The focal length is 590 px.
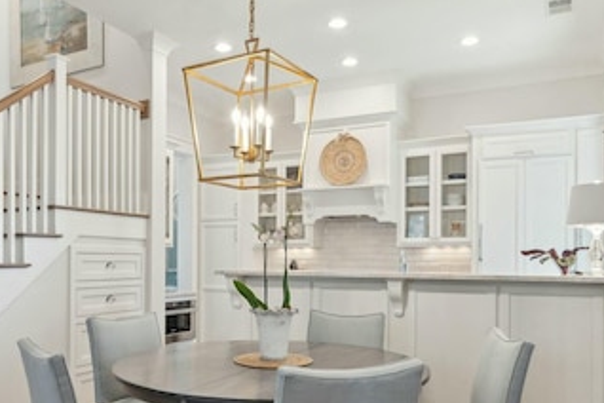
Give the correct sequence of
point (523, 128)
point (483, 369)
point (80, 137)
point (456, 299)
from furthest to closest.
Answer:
point (523, 128)
point (80, 137)
point (456, 299)
point (483, 369)

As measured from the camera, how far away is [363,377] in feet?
5.04

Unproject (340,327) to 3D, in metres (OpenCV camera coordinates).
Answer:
(0.20, 0.68, 3.15)

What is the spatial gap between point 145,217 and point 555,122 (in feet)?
11.4

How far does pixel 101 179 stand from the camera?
13.7ft

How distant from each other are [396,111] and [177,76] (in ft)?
7.14

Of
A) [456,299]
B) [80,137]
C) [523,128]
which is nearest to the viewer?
[456,299]

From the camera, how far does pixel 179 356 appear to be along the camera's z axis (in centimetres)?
241

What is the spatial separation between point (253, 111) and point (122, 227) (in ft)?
6.97

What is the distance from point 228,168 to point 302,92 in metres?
1.30

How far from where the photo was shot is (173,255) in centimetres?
629

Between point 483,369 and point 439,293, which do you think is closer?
point 483,369

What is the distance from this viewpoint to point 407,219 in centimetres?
590

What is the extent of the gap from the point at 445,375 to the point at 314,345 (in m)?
0.94

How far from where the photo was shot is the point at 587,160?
16.8 feet

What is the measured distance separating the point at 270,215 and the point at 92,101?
8.88 ft

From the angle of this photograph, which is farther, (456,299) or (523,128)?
(523,128)

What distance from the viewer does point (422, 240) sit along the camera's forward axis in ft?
19.0

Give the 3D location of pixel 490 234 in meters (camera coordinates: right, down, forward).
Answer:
(1.64, 0.31, 5.35)

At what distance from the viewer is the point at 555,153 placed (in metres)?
5.23

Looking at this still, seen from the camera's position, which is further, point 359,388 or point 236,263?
point 236,263

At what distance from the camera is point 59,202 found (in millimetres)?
3775

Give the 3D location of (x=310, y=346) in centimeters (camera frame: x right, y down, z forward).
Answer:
(4, 69, 275)
